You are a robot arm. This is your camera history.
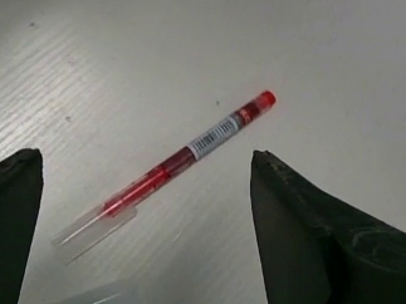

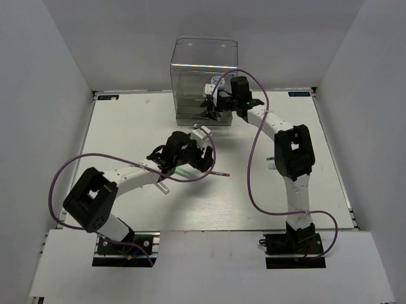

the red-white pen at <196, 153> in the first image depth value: 26.1 centimetres
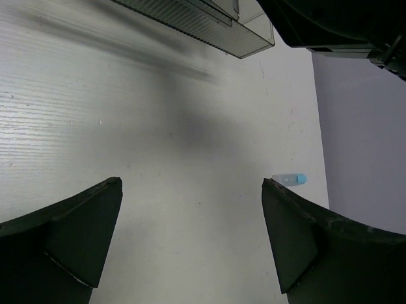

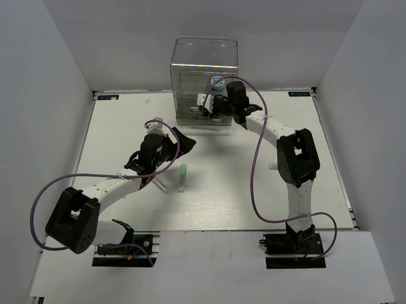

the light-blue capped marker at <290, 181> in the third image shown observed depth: 50.6 centimetres
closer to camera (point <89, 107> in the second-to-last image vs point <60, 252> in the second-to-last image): point <60, 252> in the second-to-last image
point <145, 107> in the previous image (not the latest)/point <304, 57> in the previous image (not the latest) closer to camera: point <145, 107> in the previous image (not the latest)
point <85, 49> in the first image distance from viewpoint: 25.6 centimetres
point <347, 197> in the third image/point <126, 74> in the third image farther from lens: point <347, 197> in the third image
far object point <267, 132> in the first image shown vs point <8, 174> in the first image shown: point <267, 132> in the first image shown
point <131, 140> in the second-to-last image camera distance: 27.6 centimetres
